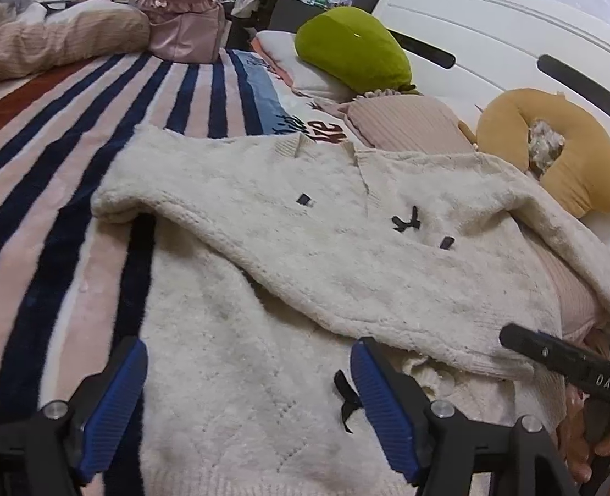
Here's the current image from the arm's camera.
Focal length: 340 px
Tell me the distance from the camera to the striped pink-and-navy fleece blanket @ (42, 210). Give it in inches. Reply in plain English.
The striped pink-and-navy fleece blanket @ (42, 210) is at a depth of 9.3 inches.

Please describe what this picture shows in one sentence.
A cream knitted sweater with small dark bows lies partly folded on a bed with a striped blanket, with pillows and cushions behind it and gripper jaws visible in the foreground.

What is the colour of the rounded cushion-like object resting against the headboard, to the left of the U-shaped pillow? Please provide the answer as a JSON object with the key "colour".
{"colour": "green"}

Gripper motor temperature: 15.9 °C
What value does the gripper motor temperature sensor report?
15.9 °C

From the camera's point of view, which is nearer: the surface at (234, 366) or the surface at (159, 58)? Reply in plain English.
When the surface at (234, 366) and the surface at (159, 58) are compared by distance to the camera, the closer is the surface at (234, 366).

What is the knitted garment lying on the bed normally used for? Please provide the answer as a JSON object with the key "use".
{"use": "being worn on the upper body for warmth"}

Straight-line distance, the striped pink-and-navy fleece blanket @ (42, 210) to the surface at (380, 247)? Give it in inches. Reply in plain English.
distance from the striped pink-and-navy fleece blanket @ (42, 210) to the surface at (380, 247) is roughly 12.3 inches

